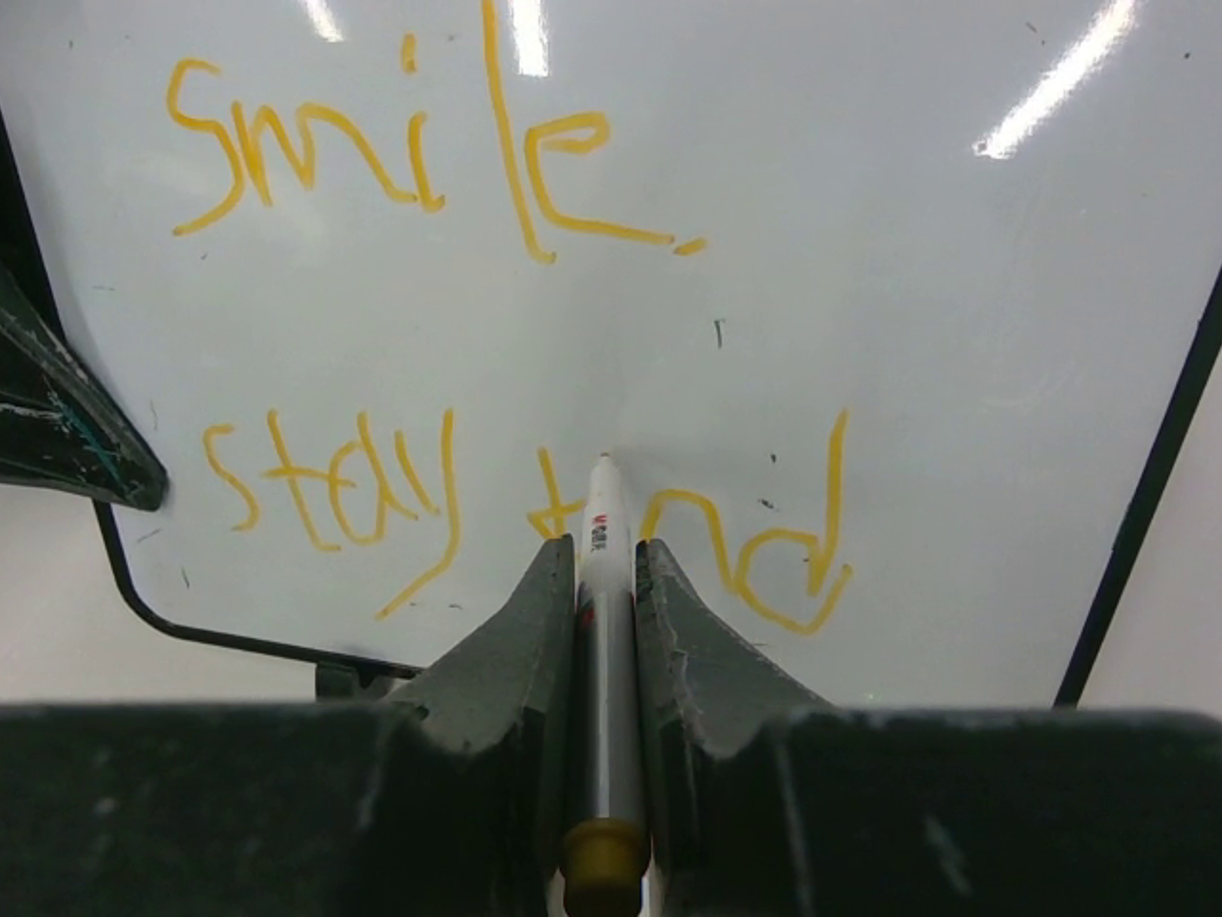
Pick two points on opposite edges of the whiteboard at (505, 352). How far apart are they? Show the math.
Real span: about 30.8 cm
Edges: (81, 352), (1186, 352)
Apparent span = 1186 - 81 = 1105 px
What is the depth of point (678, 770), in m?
0.06
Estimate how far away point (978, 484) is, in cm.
22.1
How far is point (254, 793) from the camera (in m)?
0.03
